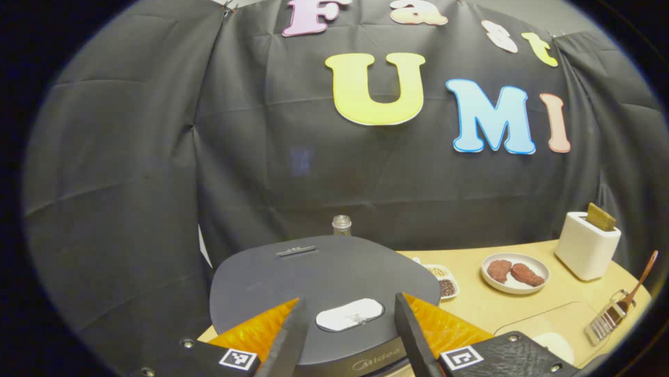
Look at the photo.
Seen from the camera, the pale lid button at pixel (348, 314) lies at a depth of 15 centimeters.
The spot at (419, 76) and the pale lid button at pixel (348, 314) are 80 centimeters apart.
Comparing how far the spot at (269, 97) and the spot at (415, 255) are from the camera, the nearer is the spot at (415, 255).
